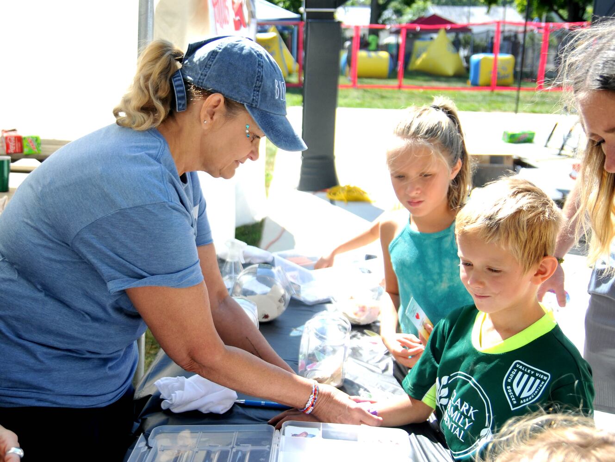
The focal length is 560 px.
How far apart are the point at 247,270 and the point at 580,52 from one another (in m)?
1.43

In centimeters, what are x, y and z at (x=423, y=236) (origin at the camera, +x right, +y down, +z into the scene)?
(39, 2, 190)

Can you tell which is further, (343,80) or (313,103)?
(343,80)

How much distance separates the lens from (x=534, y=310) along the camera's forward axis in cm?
130

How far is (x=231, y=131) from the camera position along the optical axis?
4.64 ft

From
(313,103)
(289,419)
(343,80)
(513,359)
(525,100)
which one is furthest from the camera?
(343,80)

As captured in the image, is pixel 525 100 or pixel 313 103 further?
pixel 525 100

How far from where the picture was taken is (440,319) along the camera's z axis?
1.83 m

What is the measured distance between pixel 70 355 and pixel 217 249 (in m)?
1.63

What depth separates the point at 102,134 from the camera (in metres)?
1.37

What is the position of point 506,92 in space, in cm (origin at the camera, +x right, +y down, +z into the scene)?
(559, -388, 1562)

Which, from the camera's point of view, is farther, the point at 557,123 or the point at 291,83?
the point at 291,83

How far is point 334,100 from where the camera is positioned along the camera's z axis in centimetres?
630

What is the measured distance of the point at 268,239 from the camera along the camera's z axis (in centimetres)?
484

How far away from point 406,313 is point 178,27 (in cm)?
171

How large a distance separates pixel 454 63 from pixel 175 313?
1933 cm

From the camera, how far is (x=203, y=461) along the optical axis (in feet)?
4.33

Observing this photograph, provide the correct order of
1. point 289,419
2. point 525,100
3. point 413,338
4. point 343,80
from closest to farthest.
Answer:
point 289,419
point 413,338
point 525,100
point 343,80

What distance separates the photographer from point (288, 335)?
2.09 meters

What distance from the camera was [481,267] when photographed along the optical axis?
1293 millimetres

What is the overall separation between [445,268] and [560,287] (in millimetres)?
462

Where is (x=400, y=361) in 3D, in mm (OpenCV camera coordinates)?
(294, 415, 1768)

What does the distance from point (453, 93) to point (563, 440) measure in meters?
15.4
